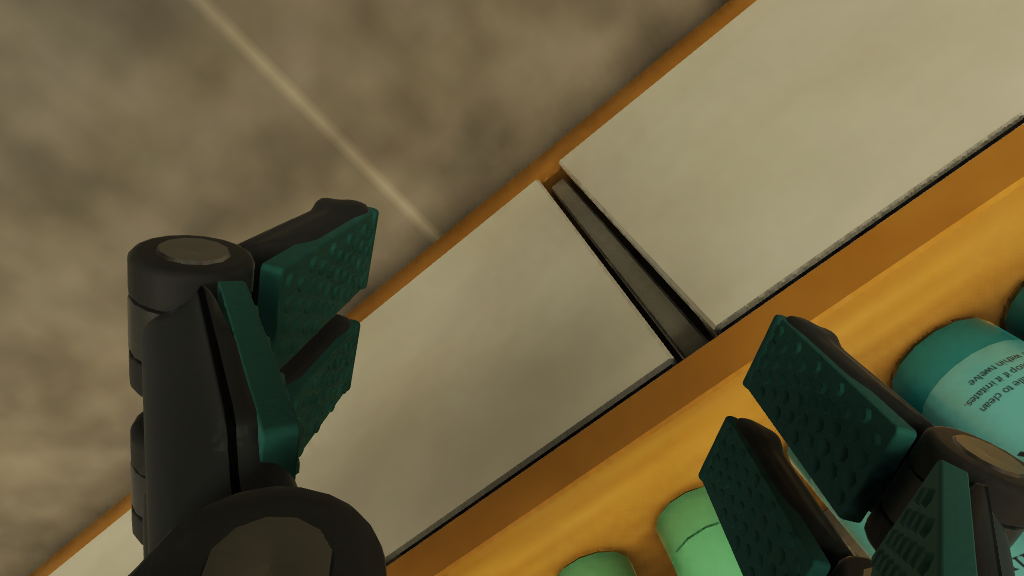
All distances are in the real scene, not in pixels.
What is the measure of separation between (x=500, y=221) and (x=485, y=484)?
25.8cm

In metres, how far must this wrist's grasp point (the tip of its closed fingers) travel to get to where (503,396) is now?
0.202

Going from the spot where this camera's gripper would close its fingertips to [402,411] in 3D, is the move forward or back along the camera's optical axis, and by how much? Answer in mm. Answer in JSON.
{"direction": "forward", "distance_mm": 253}

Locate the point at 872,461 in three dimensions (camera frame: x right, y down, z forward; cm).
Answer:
(6.0, 2.9, 8.7)

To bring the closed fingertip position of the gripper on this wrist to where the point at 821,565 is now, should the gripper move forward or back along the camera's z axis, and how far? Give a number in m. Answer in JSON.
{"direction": "back", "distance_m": 0.033}

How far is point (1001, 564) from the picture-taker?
6.4cm

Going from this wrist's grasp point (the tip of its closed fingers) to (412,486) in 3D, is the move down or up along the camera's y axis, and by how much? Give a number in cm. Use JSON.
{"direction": "down", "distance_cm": 10.3}

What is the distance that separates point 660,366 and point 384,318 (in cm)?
30.8

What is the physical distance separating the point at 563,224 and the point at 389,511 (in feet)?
0.776

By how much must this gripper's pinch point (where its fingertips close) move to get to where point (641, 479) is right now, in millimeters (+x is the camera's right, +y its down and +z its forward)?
(53, 74, 126)

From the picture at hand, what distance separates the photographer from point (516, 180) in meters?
0.543

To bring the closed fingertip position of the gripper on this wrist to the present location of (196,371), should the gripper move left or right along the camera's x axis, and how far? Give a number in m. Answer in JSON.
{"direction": "left", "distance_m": 0.045}

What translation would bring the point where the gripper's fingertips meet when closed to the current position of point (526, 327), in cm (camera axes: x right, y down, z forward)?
(0.0, 0.8, 22.6)

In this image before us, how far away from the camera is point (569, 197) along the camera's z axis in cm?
47.3

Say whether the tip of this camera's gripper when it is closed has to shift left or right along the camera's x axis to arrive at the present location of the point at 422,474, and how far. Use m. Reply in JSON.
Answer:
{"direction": "left", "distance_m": 0.065}

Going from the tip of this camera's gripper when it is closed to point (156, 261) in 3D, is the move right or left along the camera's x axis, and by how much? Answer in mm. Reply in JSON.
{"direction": "left", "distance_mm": 58}

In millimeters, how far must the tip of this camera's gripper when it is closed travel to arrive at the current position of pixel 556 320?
212

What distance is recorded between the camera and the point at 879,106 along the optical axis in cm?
28.6

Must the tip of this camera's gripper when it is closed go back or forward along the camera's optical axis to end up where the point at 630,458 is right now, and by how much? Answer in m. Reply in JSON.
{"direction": "forward", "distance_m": 0.116}

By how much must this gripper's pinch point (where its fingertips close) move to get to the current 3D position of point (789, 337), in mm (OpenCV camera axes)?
(53, -7, -9)
